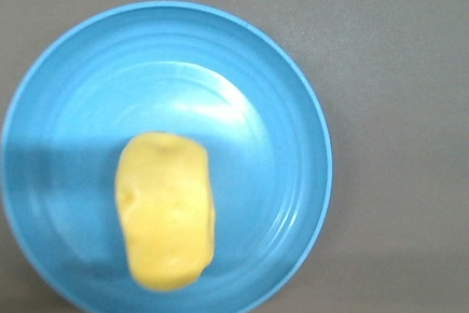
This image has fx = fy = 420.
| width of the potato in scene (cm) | 5.2 |
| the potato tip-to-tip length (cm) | 8.8 |
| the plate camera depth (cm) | 24.8 |
